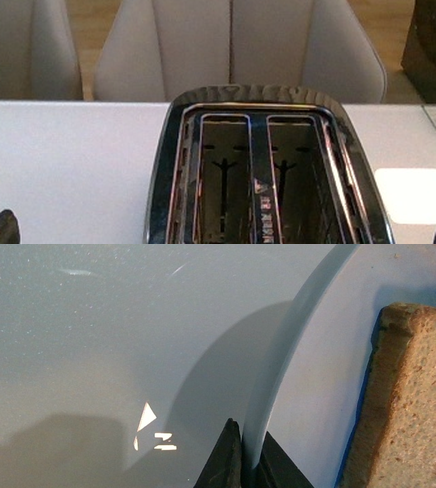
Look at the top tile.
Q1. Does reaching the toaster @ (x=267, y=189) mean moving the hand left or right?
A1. Right

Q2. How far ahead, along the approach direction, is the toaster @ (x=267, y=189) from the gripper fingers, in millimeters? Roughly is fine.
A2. Approximately 191 millimetres

